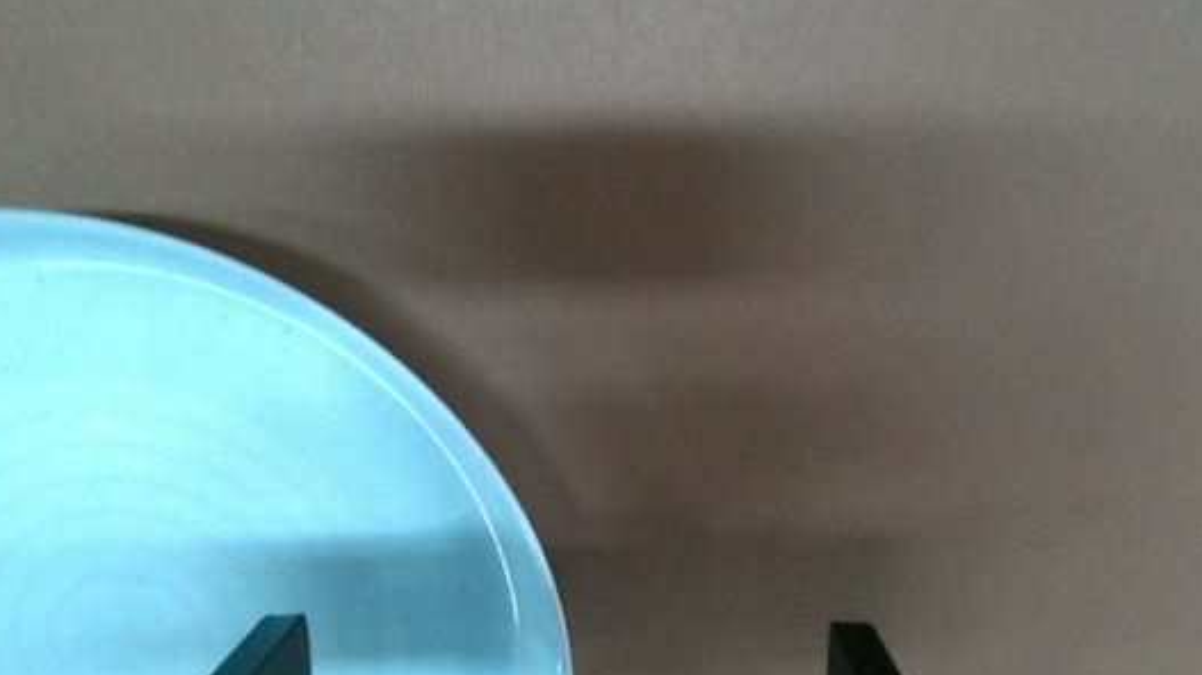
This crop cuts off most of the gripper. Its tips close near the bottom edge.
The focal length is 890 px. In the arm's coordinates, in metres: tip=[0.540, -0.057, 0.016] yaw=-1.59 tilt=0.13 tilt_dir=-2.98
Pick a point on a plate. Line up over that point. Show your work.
Plate: at (176, 527)
Going straight down, the gripper lands at: (580, 583)
Error right in the image ≈ -0.080 m
Error up in the image ≈ 0.016 m
Image right, in the arm's axes = (cos(yaw), sin(yaw)) = (cos(-1.59), sin(-1.59)) = (-0.019, -1.000)
Image up, in the arm's axes = (-sin(yaw), cos(yaw)) = (1.000, -0.019)
Move = error right × image right + error up × image up = -0.080 × (-0.019, -1.000) + 0.016 × (1.000, -0.019) = (0.018, 0.080) m
Target = tip + move = (0.540, -0.057) + (0.018, 0.080) = (0.558, 0.023) m
Distance to move = √(0.018² + 0.080²) = 0.082 m
Lined up before moving (within 0.02 m)? 0.082 ≥ 0.02, so no
